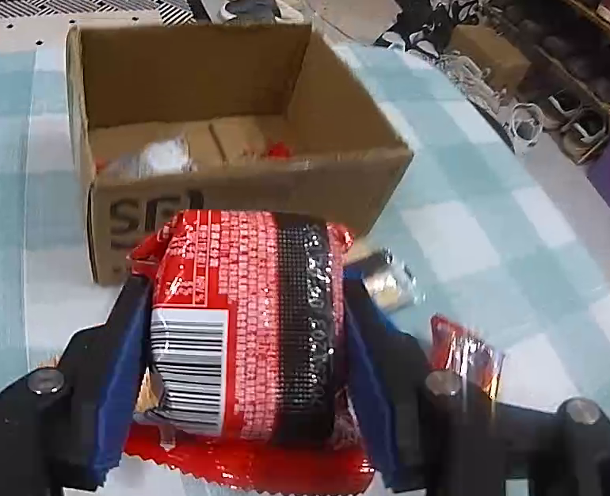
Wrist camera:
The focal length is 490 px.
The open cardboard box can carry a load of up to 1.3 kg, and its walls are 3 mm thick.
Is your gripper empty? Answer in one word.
No
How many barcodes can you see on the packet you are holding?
There is one barcode on the packet.
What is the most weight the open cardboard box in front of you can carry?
The open cardboard box can carry up to 1.3 kg.
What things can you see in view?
I can see a red packet in my gripper, an open cardboard box, small wrapped packets, a checked tablecloth and shoes in the background.
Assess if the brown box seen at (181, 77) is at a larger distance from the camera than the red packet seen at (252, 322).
yes
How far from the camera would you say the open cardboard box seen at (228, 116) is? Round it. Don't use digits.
forty-two centimetres
